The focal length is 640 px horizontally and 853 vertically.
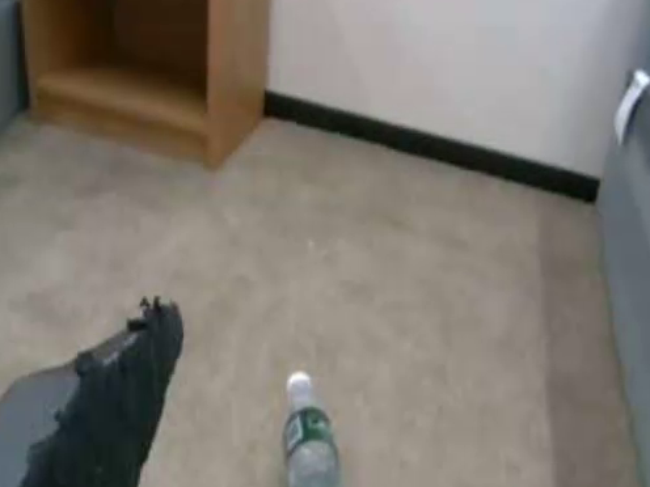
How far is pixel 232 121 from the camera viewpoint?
142.3 centimetres

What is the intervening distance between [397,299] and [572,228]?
51.9 cm

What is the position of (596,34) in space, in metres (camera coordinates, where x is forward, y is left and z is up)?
(1.378, -0.596, 0.343)

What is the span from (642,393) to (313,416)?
0.44 metres

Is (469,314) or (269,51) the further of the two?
(269,51)

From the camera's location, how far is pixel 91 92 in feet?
4.60

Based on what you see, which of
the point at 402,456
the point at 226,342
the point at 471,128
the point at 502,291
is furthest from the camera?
the point at 471,128

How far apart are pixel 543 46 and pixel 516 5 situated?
89 mm

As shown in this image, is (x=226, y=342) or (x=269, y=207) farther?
(x=269, y=207)

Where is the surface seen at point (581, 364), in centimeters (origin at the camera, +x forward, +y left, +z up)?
(97.3, -40.9, -14.4)

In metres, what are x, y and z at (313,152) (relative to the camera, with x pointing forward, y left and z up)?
(1.485, 0.020, 0.152)

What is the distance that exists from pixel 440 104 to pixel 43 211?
86.0 centimetres

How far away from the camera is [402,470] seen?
2.489 feet

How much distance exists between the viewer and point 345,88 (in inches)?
61.59

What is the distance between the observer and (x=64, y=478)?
90 mm

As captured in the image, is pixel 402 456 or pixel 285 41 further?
pixel 285 41

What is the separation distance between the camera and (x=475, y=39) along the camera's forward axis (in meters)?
1.46

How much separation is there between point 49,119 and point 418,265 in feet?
2.68

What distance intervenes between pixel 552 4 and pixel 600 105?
203 mm

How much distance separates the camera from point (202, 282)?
1.03 m

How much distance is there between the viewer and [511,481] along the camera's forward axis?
2.508 ft

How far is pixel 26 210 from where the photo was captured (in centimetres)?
113.4

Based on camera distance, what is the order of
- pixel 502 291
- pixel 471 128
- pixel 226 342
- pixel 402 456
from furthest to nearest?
pixel 471 128 → pixel 502 291 → pixel 226 342 → pixel 402 456
